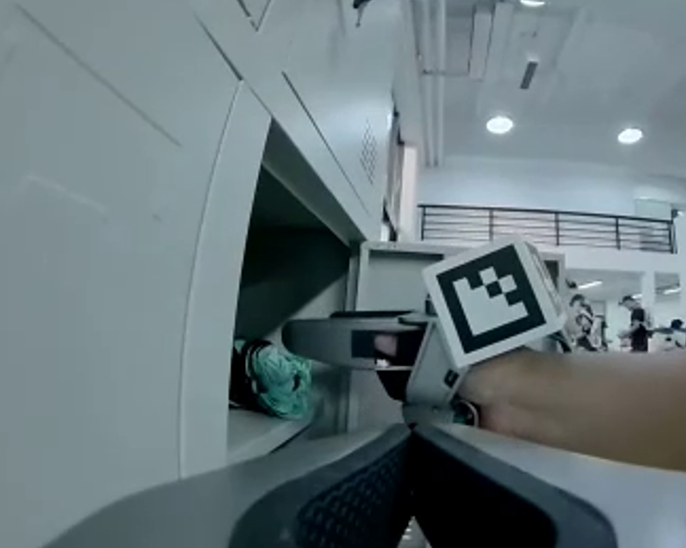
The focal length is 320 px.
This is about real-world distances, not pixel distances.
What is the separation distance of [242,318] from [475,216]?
5.81 meters

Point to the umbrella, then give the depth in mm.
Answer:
(276, 377), 322 mm

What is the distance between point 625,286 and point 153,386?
23.564ft

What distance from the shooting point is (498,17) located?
317.1 cm

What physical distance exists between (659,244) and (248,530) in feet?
24.88

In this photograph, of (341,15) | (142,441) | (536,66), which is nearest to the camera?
(142,441)

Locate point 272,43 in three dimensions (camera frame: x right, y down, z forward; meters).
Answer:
(-0.042, -0.125, 0.154)

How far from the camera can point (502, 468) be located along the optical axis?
70 mm

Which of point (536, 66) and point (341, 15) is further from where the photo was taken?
point (536, 66)

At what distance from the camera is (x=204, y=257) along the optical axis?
0.13 meters

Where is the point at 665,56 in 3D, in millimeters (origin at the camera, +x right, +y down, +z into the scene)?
(4200, -3053, 2465)

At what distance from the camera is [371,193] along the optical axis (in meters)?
0.42

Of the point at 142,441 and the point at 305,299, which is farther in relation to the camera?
the point at 305,299

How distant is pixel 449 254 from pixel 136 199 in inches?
13.48

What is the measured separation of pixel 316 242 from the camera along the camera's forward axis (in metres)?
0.45

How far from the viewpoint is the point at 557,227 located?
5.12 metres

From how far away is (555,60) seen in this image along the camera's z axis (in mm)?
3370

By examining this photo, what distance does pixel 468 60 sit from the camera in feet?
12.73
